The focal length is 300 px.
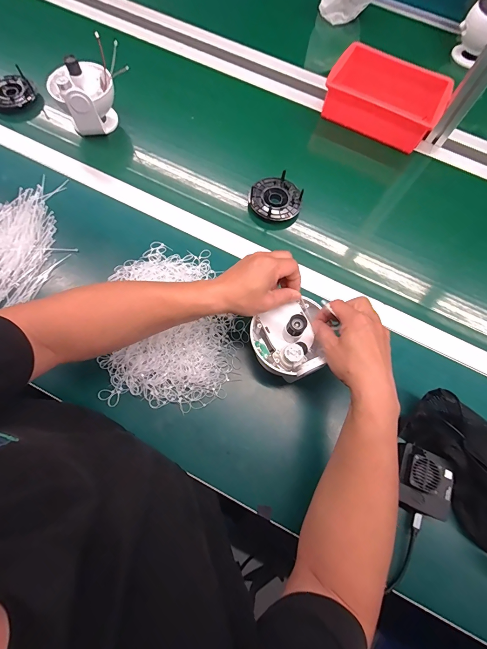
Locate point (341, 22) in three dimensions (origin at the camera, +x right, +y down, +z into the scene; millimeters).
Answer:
(262, -808, 795)

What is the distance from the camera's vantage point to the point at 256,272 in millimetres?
373

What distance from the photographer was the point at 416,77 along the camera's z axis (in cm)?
64.5

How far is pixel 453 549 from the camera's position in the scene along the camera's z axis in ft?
1.320

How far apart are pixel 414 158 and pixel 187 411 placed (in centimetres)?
74.2

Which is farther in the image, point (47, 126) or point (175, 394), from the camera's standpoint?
point (47, 126)

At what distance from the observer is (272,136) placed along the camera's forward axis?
2.333ft

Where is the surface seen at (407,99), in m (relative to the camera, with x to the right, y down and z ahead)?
(0.372, -0.510, 0.676)

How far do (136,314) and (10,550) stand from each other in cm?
23.5

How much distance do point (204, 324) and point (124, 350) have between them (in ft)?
0.413

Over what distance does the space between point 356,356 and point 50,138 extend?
2.432ft

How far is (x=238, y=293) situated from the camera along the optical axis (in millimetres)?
374

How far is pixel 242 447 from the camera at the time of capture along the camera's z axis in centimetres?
42.6

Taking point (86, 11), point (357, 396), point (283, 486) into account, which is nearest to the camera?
point (357, 396)

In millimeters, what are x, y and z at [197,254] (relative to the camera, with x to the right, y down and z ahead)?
(-82, -124, 529)

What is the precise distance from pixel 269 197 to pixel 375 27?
68.4 cm

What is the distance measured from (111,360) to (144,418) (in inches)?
3.96

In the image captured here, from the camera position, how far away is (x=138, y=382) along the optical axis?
1.457ft

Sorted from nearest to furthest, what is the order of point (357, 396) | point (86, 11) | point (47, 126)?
point (357, 396), point (47, 126), point (86, 11)

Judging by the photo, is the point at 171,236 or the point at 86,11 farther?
the point at 86,11

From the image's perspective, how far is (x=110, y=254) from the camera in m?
0.515

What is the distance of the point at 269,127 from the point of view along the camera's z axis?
70.4 centimetres
